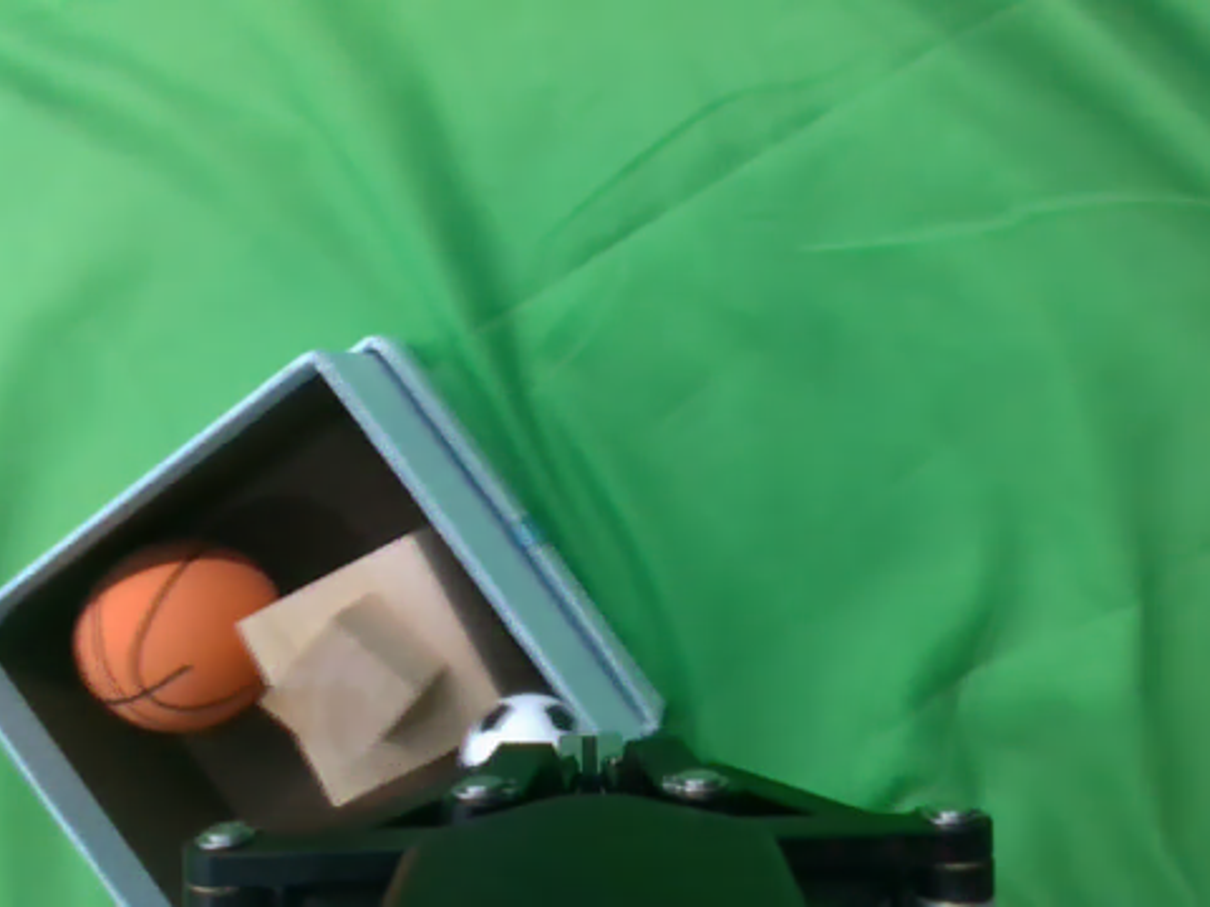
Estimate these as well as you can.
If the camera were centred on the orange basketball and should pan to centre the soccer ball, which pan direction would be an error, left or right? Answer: left
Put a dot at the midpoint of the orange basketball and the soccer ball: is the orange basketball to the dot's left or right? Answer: left
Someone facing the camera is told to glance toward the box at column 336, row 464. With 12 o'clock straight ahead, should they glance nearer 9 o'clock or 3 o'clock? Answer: 3 o'clock
